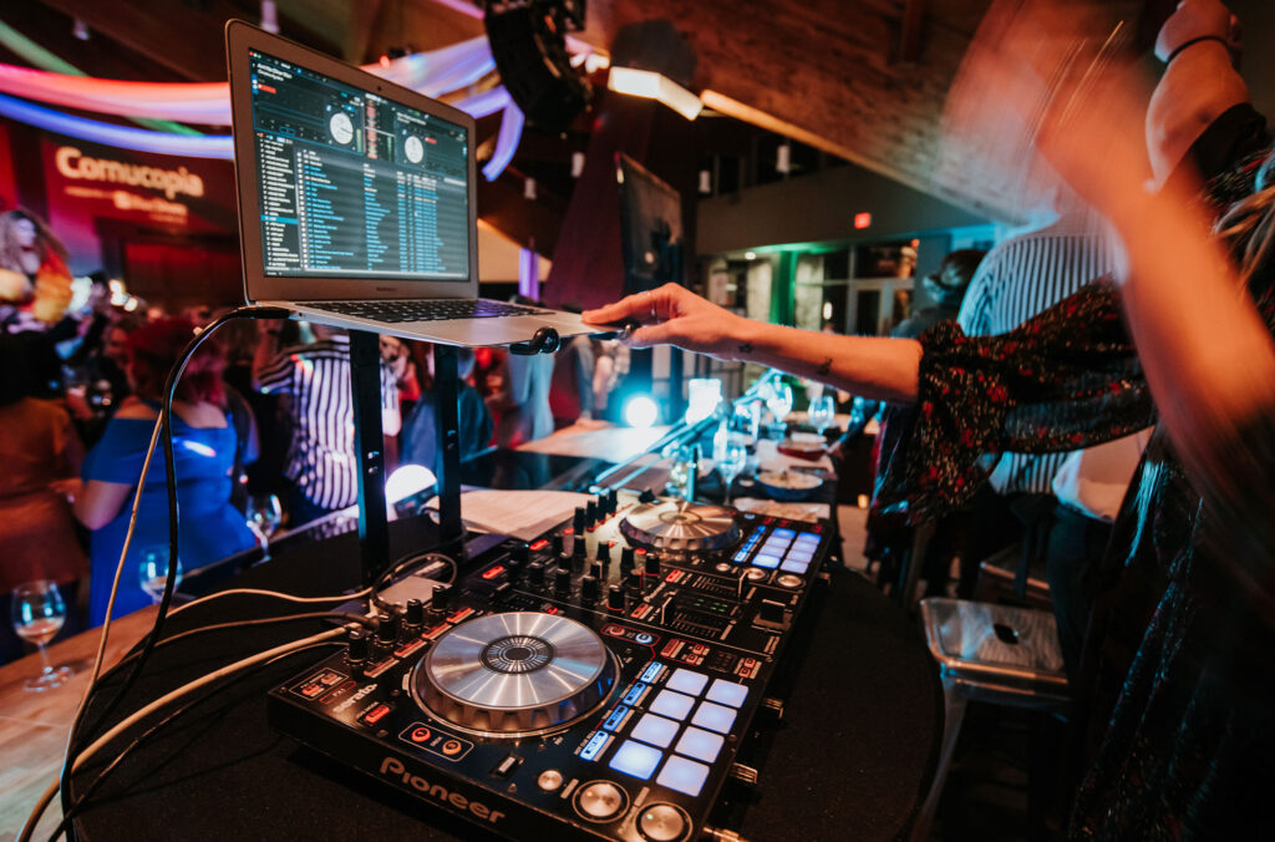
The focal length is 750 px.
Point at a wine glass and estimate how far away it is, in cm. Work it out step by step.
Pixel: (40, 627)
Edge pixels: (34, 582), (49, 689)
Span in the image = √((49 − 34)² + (689 − 582)²) = 108 px
Actual span ≈ 16.7 cm
Distance = focal length × actual span ÷ span in the image = 750 × 16.7 ÷ 108 = 116.0 cm
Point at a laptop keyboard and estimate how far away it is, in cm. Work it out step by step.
Pixel: (423, 309)
Edge pixels: (306, 304), (541, 312)
Span in the image = √((541 − 306)² + (312 − 304)²) = 235 px
Actual span ≈ 21.6 cm
Distance = focal length × actual span ÷ span in the image = 750 × 21.6 ÷ 235 = 68.9 cm
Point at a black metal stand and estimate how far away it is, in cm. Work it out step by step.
Pixel: (375, 451)
Edge pixels: (377, 335), (387, 566)
Span in the image = √((387 − 377)² + (566 − 335)²) = 231 px
Actual span ≈ 21.2 cm
Distance = focal length × actual span ÷ span in the image = 750 × 21.2 ÷ 231 = 68.8 cm
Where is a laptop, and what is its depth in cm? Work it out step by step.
Pixel: (361, 202)
Edge pixels: (225, 25), (488, 345)
Span in the image = √((488 − 225)² + (345 − 25)²) = 414 px
Actual span ≈ 36.6 cm
Distance = focal length × actual span ÷ span in the image = 750 × 36.6 ÷ 414 = 66.3 cm
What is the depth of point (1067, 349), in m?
0.744
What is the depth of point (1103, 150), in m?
0.527
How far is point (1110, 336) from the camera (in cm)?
73.9
